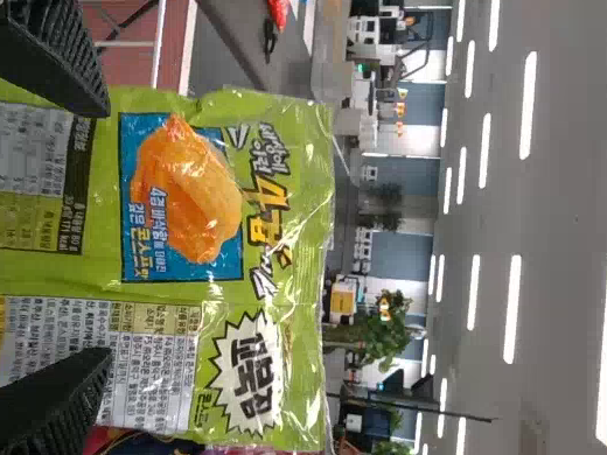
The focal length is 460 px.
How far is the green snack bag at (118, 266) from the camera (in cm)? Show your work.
Actual span ≈ 13.3 cm
Endpoints: (108, 423), (130, 88)
Apparent span = √((130 − 108)² + (423 − 88)²) = 336 px
Distance = focal length × actual span ÷ apparent span = 460 × 13.3 ÷ 336 = 18.2 cm
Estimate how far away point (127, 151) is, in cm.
17.8
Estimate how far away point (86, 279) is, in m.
0.172
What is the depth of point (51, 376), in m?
0.133
